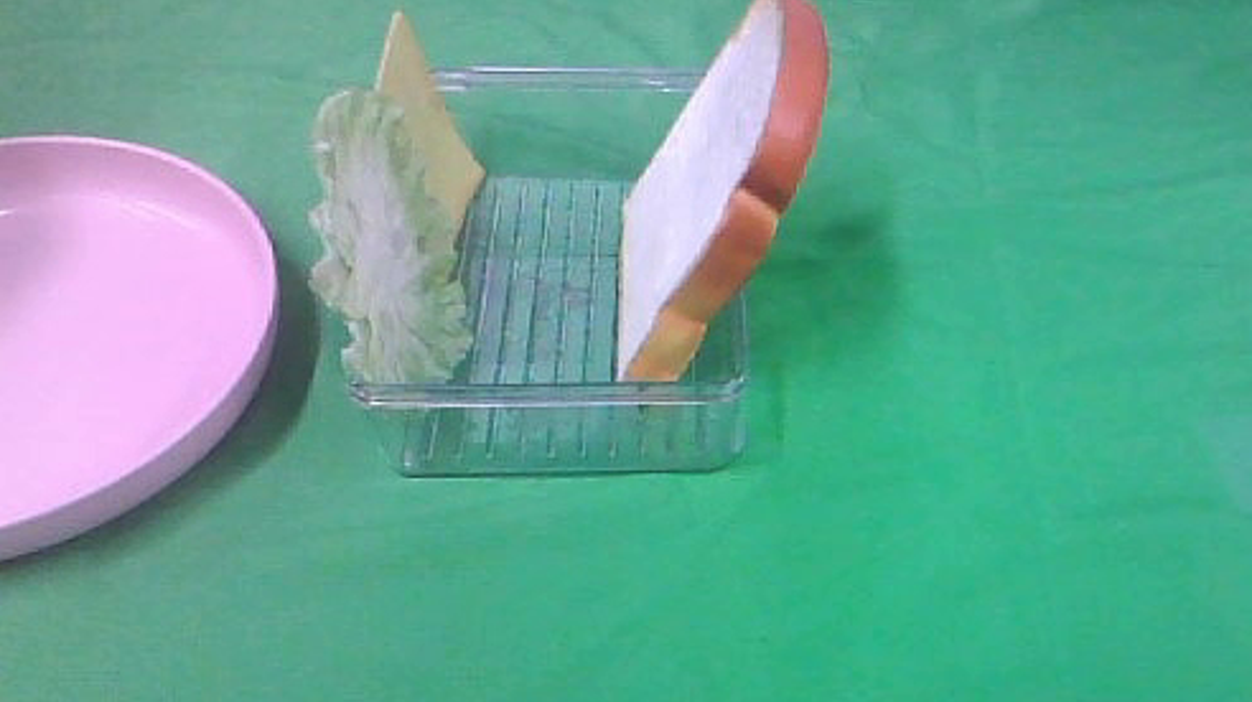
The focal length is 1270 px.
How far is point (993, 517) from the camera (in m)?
0.455
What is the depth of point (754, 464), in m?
0.465
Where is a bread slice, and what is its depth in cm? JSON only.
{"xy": [713, 194], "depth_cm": 43.3}
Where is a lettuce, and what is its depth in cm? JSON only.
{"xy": [385, 275], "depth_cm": 44.0}
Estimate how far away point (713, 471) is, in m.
0.461
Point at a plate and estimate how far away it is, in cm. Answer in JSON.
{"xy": [136, 263], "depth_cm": 50.2}
